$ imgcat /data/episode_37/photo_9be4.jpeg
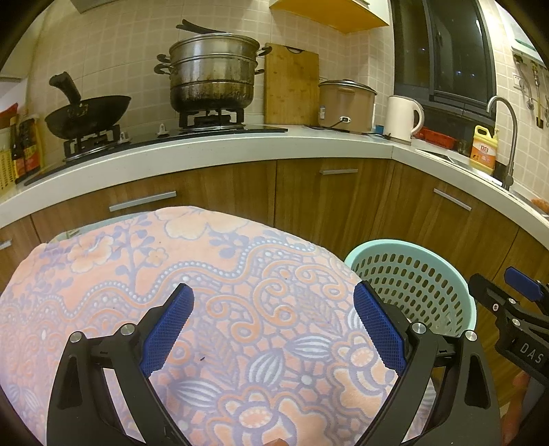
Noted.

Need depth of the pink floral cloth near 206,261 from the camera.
23.5 centimeters.

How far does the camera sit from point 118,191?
31.7 centimeters.

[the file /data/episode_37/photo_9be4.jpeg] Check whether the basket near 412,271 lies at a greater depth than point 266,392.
Yes.

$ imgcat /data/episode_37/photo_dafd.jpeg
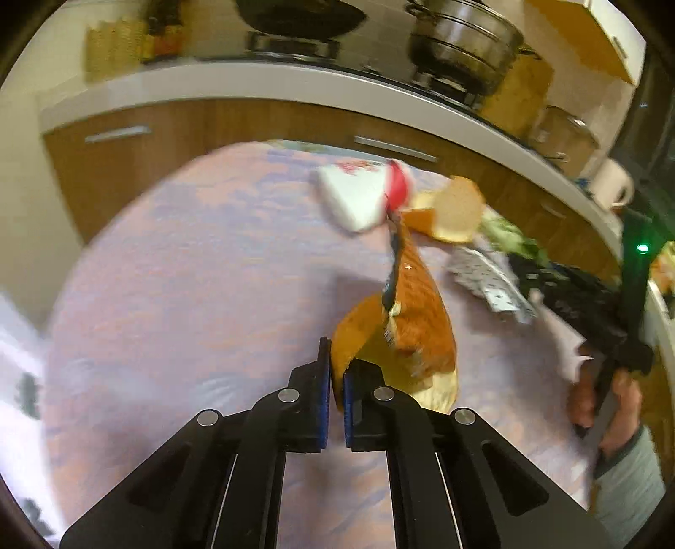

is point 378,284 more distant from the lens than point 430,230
No.

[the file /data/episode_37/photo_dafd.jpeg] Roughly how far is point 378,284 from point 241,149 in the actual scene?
21.4 centimeters.

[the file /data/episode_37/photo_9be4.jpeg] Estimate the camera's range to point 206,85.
47.3 centimeters.

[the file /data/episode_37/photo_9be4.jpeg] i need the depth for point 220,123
60.3 centimeters.

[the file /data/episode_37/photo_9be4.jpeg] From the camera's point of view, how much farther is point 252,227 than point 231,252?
4.6 centimeters.

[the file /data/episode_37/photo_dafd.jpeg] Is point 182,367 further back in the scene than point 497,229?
No.

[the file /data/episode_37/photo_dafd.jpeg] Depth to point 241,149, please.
25.4 centimeters.

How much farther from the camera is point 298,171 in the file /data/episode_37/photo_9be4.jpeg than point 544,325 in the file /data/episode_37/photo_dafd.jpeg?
27.2 centimeters.

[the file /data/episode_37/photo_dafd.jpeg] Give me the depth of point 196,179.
21.8 centimeters.

